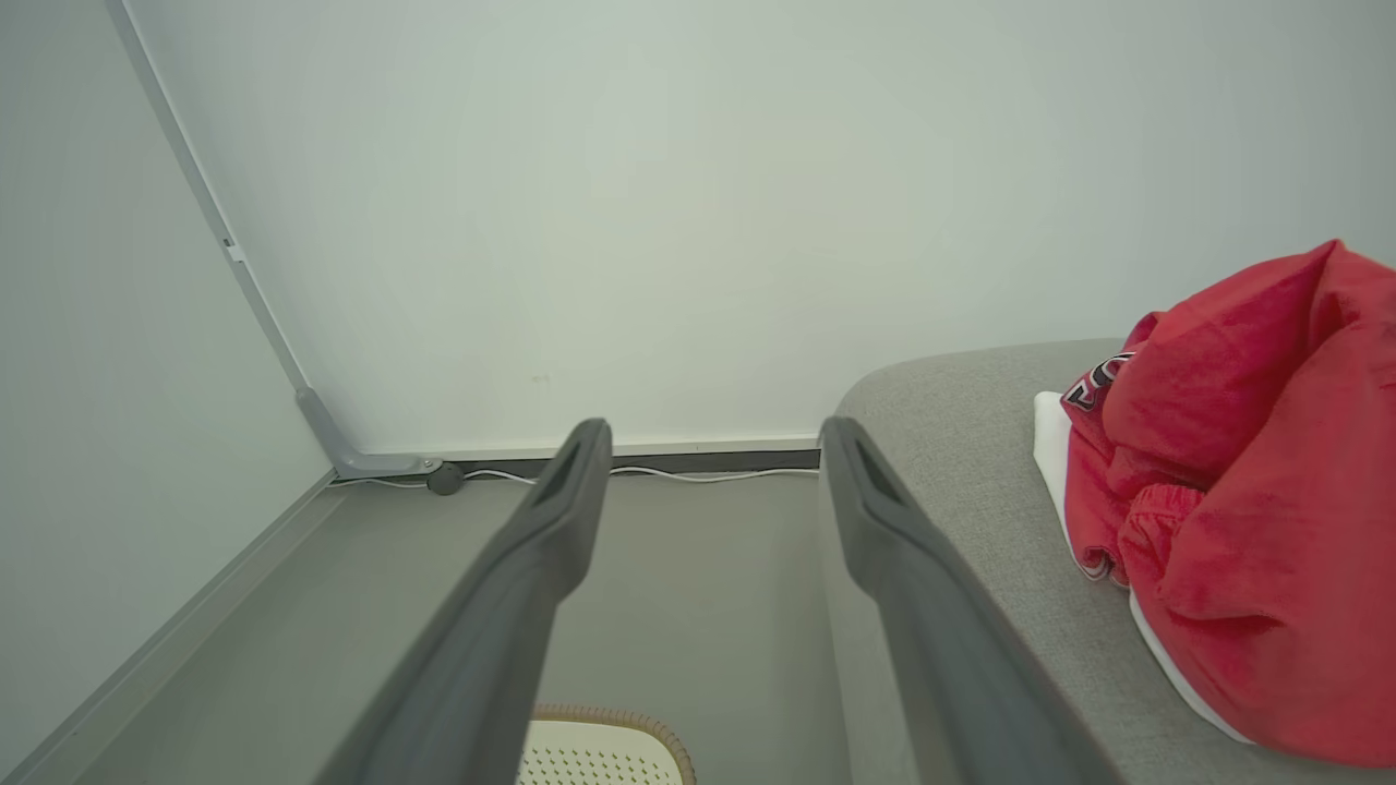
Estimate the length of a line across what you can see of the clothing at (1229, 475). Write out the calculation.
Physical size ≈ 17.5 cm
Edges: (1229, 278), (1229, 723)
Apparent size = 723 − 278 = 445 px
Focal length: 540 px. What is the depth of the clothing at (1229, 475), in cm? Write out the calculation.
Distance from the camera = focal length × physical size / apparent size = 540 × 17.5 / 445 = 21.2 cm
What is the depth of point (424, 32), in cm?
64.0
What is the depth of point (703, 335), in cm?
80.5
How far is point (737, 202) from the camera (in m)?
0.703
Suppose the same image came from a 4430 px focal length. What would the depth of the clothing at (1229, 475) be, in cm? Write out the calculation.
Distance from the camera = focal length × physical size / apparent size = 4430 × 17.5 / 445 = 174.2 cm
